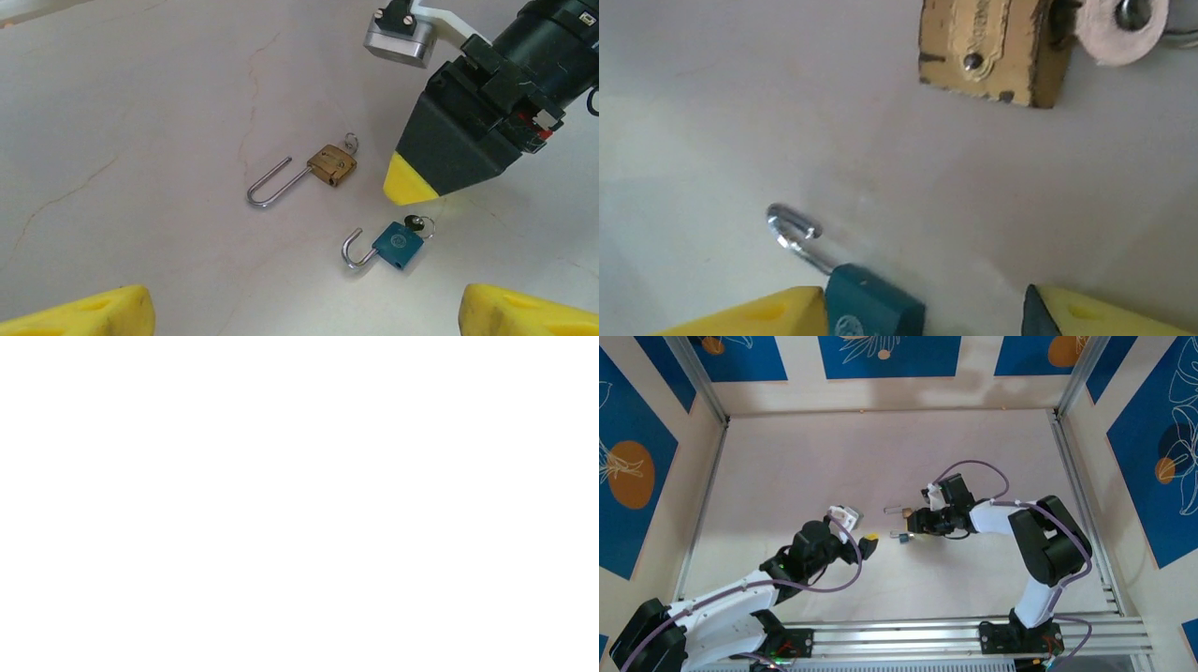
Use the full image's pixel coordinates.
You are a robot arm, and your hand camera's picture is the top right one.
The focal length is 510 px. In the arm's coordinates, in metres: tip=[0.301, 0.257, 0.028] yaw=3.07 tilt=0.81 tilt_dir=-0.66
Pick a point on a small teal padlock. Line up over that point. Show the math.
Small teal padlock: at (871, 331)
Where the gripper would land: (977, 288)
Offset right in the image: about -0.022 m
Offset up in the image: about -0.013 m
Image right, in the arm's axes = (cos(yaw), sin(yaw)) = (cos(3.07), sin(3.07)) = (-0.997, 0.072)
Image up, in the arm's axes = (-sin(yaw), cos(yaw)) = (-0.072, -0.997)
Move = offset right * image right + offset up * image up = -0.022 * (-0.997, 0.072) + (-0.013) * (-0.072, -0.997) = (0.023, 0.011) m
Target = tip + move = (0.301, 0.257) + (0.023, 0.011) = (0.324, 0.268) m
Length of the move = sqrt(0.023^2 + 0.011^2) = 0.025 m
Lined up before moving (within 0.02 m)? 0.025 >= 0.02, so no
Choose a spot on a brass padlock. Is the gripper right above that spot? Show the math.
Brass padlock: at (999, 17)
Where the gripper would land: (977, 288)
Offset right in the image: about 0.013 m
Offset up in the image: about 0.053 m
Image right, in the arm's axes = (cos(yaw), sin(yaw)) = (cos(3.07), sin(3.07)) = (-0.997, 0.072)
Image up, in the arm's axes = (-sin(yaw), cos(yaw)) = (-0.072, -0.997)
Move = offset right * image right + offset up * image up = 0.013 * (-0.997, 0.072) + 0.053 * (-0.072, -0.997) = (-0.017, -0.052) m
Target = tip + move = (0.301, 0.257) + (-0.017, -0.052) = (0.284, 0.205) m
Length of the move = sqrt((-0.017)^2 + (-0.052)^2) = 0.055 m
Lined up (within 0.02 m)? 0.055 >= 0.02, so no
